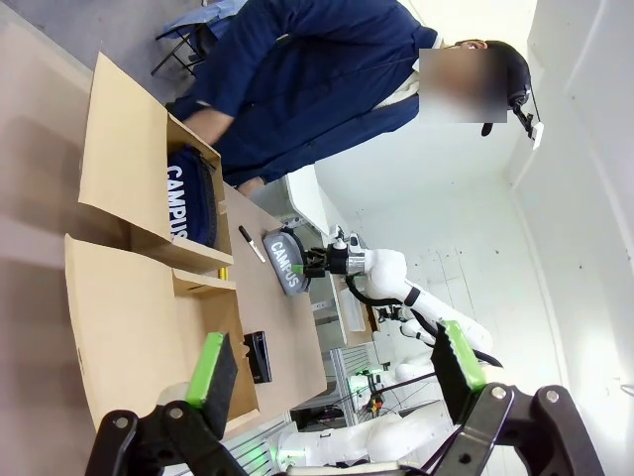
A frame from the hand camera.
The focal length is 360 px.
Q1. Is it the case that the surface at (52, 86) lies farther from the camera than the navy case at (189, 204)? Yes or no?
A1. no

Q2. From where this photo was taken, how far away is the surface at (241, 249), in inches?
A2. 35.1 inches

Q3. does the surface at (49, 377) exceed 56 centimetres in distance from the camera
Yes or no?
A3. no

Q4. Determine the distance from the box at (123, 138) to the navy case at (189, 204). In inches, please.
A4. 8.2 inches

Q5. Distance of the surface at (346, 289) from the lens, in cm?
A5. 231.3 centimetres

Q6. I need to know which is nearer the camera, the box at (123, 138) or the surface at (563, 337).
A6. the box at (123, 138)

